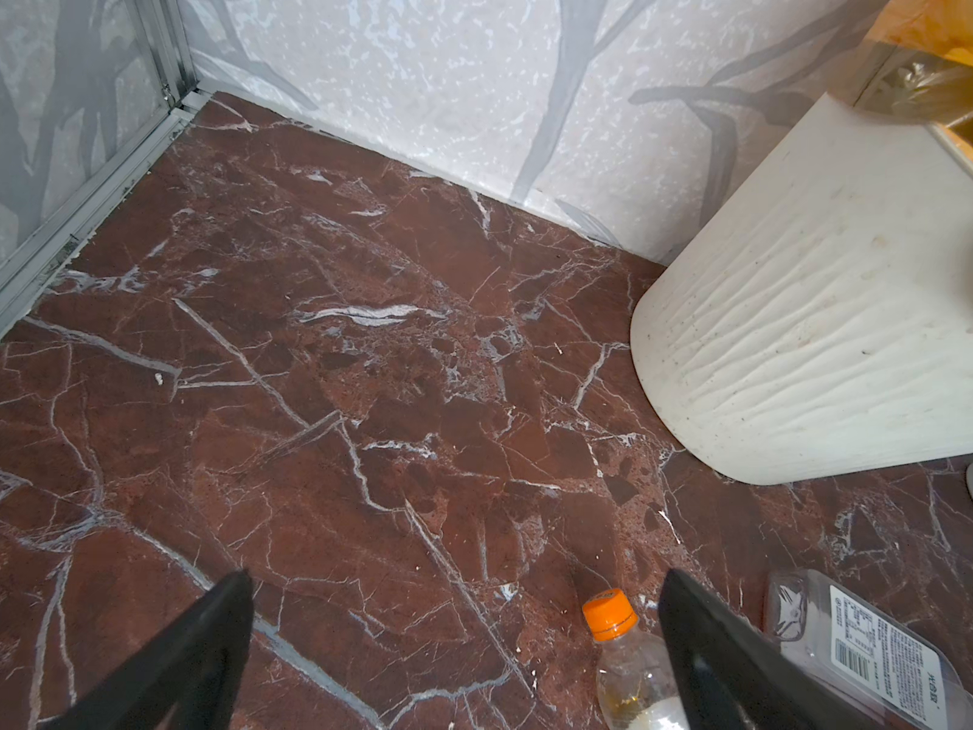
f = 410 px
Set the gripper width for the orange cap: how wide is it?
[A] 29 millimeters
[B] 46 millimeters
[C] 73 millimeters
A
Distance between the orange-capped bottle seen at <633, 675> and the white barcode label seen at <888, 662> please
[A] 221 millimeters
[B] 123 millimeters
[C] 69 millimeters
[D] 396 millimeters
A
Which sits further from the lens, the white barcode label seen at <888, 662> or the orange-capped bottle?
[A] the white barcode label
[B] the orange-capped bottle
A
